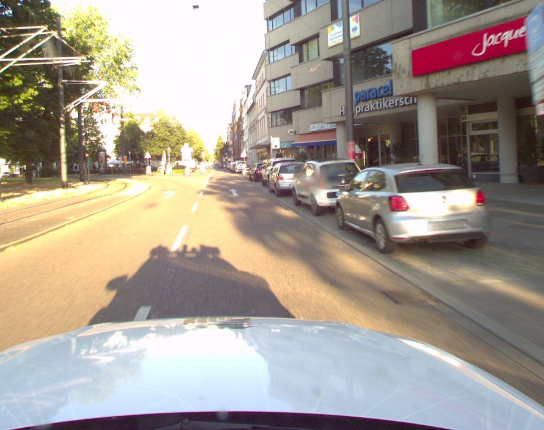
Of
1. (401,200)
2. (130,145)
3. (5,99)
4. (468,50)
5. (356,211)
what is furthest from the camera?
(130,145)

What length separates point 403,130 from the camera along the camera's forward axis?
28832mm

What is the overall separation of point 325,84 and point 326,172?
78.3ft

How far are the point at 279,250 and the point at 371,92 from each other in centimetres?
1740

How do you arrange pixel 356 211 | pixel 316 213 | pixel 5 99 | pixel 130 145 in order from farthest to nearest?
pixel 130 145 > pixel 5 99 > pixel 316 213 > pixel 356 211

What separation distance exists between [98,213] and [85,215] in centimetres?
79

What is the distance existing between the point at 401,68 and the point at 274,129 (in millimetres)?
36617

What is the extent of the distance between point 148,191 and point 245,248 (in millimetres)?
18952

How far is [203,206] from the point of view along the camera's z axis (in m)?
15.1

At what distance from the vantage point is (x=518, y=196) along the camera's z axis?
13.5 m

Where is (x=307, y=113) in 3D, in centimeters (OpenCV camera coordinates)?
(279, -843, 3461)

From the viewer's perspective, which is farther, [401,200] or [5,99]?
[5,99]

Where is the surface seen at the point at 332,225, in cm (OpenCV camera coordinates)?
(137, 22, 1048)

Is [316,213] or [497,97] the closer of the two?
[316,213]

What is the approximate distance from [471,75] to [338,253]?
8.99m

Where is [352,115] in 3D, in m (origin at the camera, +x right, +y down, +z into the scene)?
(3.81, -4.88, 20.71)

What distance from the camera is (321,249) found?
773 centimetres

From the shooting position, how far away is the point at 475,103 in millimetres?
19285

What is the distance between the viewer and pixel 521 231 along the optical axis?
8.52m

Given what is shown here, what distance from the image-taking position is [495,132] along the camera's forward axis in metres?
19.2

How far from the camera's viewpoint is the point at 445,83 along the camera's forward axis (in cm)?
1400

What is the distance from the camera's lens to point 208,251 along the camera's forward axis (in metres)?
7.52
